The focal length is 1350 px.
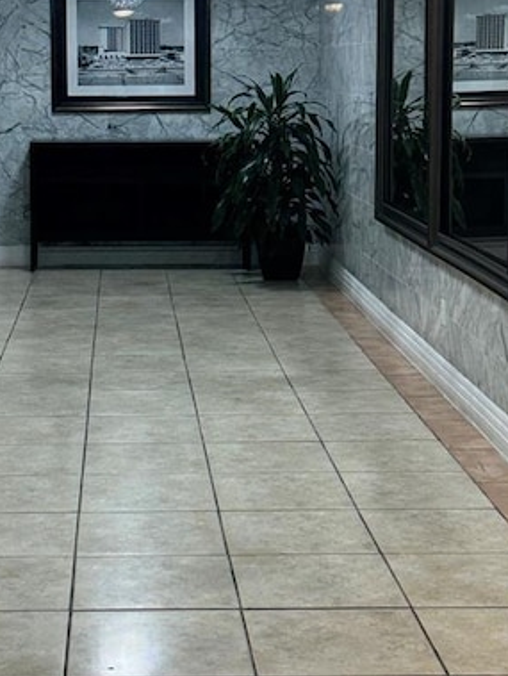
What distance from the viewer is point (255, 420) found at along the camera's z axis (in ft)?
18.9

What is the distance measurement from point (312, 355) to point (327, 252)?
9.24ft

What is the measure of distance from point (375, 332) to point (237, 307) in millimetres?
1091

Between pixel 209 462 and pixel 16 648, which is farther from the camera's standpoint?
pixel 209 462

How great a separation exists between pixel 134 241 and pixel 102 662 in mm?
6656

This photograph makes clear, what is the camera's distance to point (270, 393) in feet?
20.5

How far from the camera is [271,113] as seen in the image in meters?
9.23

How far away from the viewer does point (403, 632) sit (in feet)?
12.0

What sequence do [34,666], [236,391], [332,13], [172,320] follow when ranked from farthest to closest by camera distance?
[332,13] → [172,320] → [236,391] → [34,666]

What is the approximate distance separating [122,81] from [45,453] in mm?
5341

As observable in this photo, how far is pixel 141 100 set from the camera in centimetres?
1005

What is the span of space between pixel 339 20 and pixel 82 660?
658cm

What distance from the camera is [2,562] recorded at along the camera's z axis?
4.11 metres

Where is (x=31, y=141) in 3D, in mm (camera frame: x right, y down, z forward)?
(-1666, -1465, 9950)

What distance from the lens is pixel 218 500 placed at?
15.5ft

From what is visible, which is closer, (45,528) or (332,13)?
(45,528)

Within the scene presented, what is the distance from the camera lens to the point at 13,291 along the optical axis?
8.96m

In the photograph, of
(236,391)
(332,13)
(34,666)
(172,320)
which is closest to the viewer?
(34,666)

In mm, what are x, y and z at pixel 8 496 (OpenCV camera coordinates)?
(-858, 552, 4714)

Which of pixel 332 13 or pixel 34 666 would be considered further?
pixel 332 13

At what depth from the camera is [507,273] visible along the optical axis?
5187 mm

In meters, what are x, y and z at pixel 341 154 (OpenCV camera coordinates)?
(0.60, -1.27, 9.32)

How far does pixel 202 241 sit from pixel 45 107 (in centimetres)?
155
